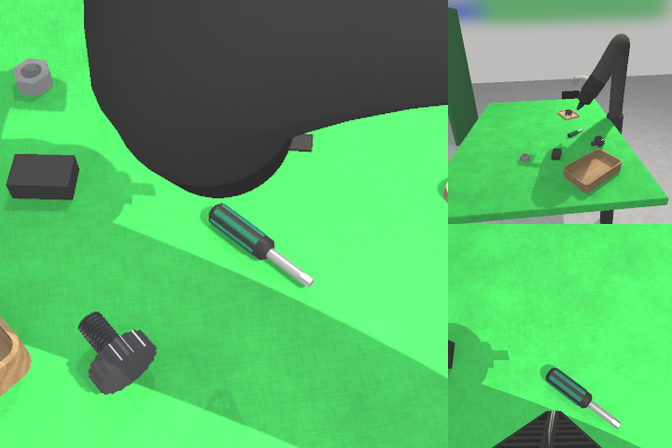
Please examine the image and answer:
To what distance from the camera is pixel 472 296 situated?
28.6cm

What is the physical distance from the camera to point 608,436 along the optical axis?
0.729 feet

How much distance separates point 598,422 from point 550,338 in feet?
0.400

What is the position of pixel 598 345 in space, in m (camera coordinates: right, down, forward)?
(0.052, 0.012, 0.254)

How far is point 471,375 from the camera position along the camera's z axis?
0.254 metres

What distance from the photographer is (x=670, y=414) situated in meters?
0.224

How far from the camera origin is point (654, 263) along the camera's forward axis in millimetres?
286

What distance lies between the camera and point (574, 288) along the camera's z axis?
0.921 ft

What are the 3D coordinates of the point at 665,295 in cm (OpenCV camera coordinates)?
(15.5, -5.9, 26.9)

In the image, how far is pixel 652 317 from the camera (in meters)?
0.261

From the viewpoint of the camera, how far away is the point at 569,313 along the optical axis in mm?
270

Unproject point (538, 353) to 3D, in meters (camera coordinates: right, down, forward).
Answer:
(-0.027, 0.023, 0.256)

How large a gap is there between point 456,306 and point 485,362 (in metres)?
0.094

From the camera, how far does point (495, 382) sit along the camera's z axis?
24.9cm

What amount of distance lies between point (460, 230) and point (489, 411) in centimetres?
27.9
